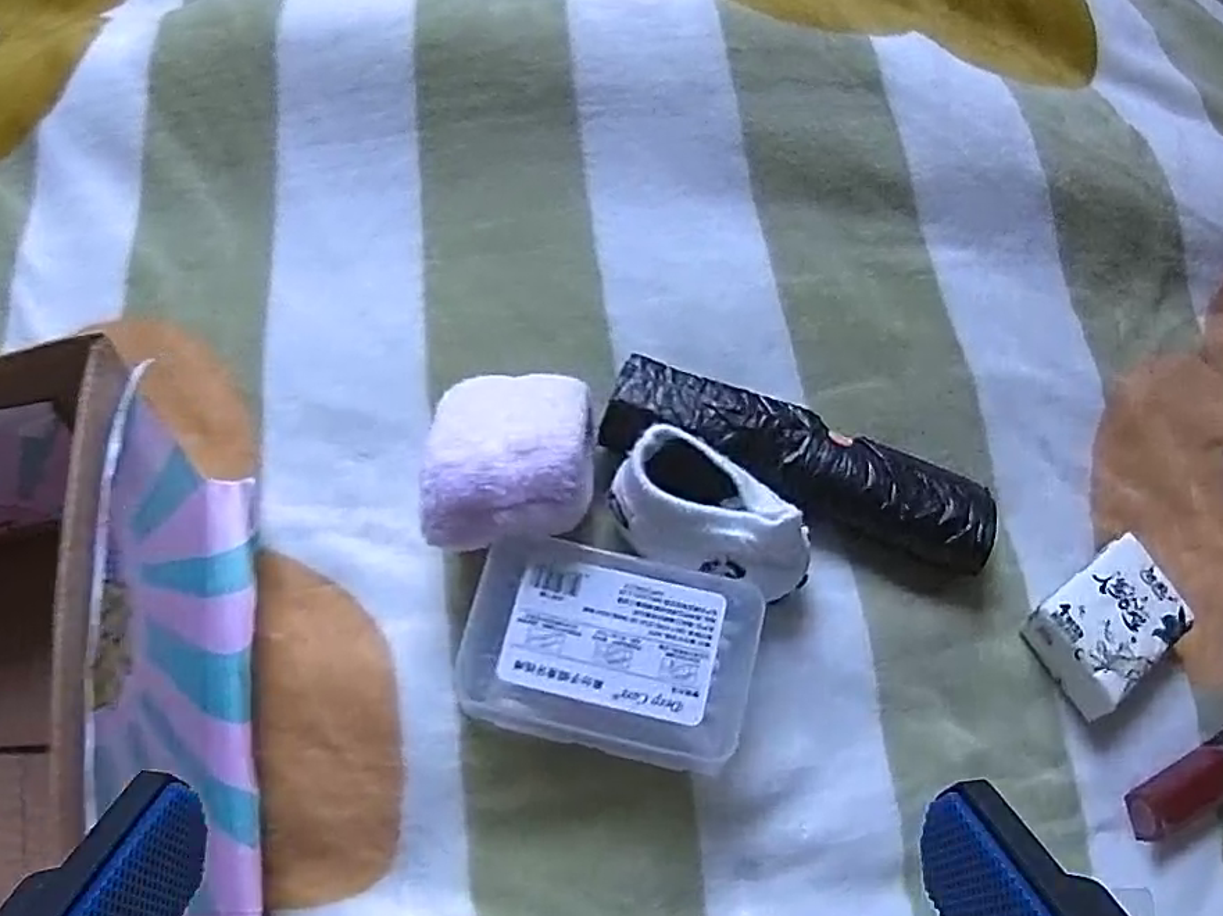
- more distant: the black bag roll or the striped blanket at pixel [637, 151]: striped blanket
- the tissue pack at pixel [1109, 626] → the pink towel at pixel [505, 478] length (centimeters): 22
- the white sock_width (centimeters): 4
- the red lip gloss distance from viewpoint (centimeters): 24
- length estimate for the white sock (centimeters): 7
